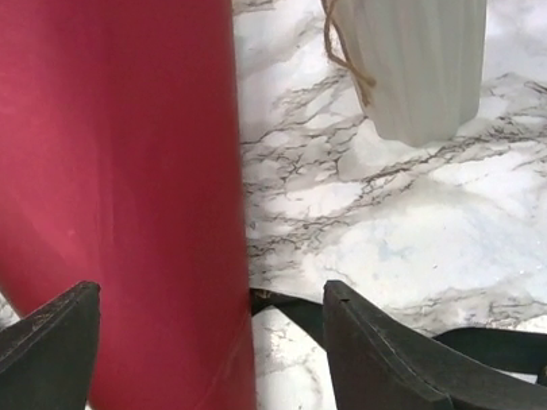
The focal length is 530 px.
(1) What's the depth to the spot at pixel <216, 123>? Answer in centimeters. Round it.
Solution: 38 cm
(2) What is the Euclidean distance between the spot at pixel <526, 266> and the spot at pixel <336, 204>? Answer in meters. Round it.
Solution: 0.13 m
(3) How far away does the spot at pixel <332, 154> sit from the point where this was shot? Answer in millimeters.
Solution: 406 mm
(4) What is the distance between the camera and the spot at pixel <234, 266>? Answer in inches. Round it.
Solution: 14 in
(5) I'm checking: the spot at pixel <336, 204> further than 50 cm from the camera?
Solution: No
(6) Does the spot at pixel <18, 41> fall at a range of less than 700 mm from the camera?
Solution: Yes
